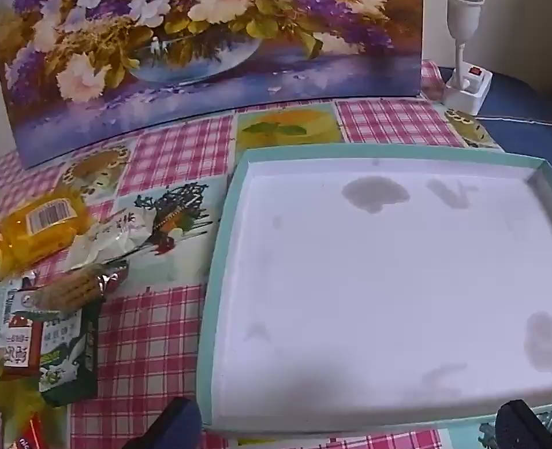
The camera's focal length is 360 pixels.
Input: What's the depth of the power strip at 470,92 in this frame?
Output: roughly 37.3 cm
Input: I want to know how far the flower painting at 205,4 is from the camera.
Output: roughly 36.4 cm
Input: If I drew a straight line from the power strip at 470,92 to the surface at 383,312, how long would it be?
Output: roughly 32.3 cm
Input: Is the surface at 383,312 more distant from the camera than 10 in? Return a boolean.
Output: false
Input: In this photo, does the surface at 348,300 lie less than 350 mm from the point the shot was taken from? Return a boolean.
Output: true
